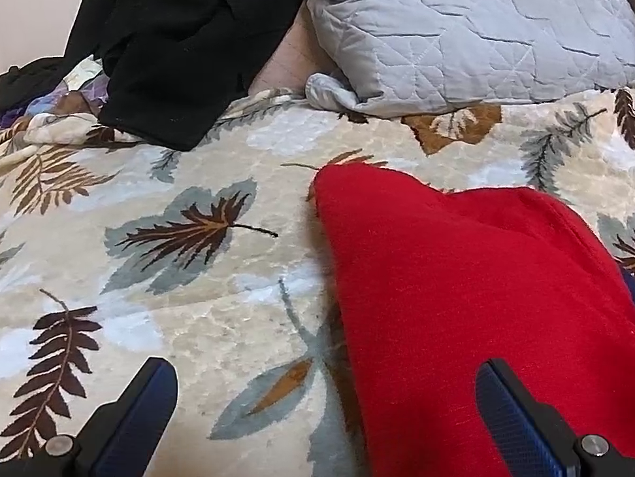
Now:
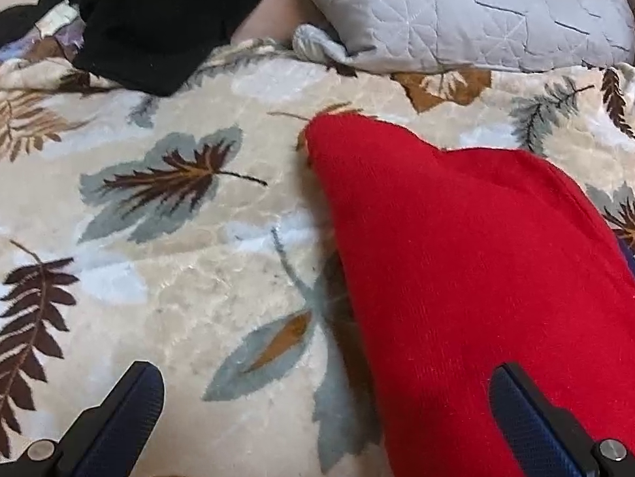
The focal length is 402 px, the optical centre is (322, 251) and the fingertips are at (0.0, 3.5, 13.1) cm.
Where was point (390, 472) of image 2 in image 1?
out of view
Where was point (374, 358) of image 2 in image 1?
[365, 396]
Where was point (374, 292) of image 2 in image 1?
[367, 334]
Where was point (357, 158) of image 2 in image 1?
[361, 206]
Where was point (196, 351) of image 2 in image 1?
[205, 394]
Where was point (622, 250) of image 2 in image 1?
[626, 282]
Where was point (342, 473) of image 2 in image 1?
out of view
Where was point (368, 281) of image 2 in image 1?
[362, 323]
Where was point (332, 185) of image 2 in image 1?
[336, 234]
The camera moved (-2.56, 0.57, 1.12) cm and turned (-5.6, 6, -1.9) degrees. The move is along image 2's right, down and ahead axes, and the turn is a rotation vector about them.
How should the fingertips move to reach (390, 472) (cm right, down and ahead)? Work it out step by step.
In image 1: out of view, so can't triangulate
Estimated depth ≈ 16.2 cm
Right of the camera ≈ 3.1 cm
Down from the camera ≈ 10.1 cm
Offset = (right, down, depth) - fingertips = (3.1, 10.1, 16.2) - (0.0, 3.5, 13.1) = (3.1, 6.6, 3.1) cm
Between the fingers? no
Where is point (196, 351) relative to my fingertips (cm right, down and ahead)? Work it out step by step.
In image 1: (205, 394)
Lens distortion: too large to triangulate
Estimated depth ≈ 20.1 cm
Right of the camera ≈ -6.7 cm
Down from the camera ≈ 5.3 cm
Offset = (right, down, depth) - fingertips = (-6.7, 5.3, 20.1) - (0.0, 3.5, 13.1) = (-6.7, 1.8, 7.0) cm
Between the fingers? no
